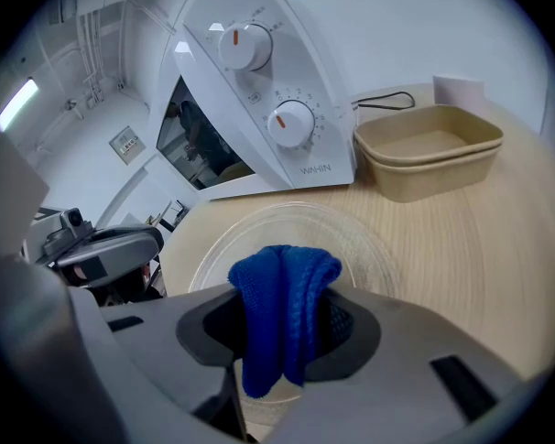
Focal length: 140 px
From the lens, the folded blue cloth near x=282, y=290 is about 6.5 centimeters away.
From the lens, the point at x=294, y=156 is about 14.2 centimeters away.
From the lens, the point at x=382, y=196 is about 12.7 centimeters away.
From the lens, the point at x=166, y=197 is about 213.4 centimeters away.
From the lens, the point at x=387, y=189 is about 11.2 centimeters away.
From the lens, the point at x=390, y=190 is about 11.0 centimeters away.
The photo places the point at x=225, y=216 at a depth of 28.8 centimeters.
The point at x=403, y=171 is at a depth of 8.3 centimeters.
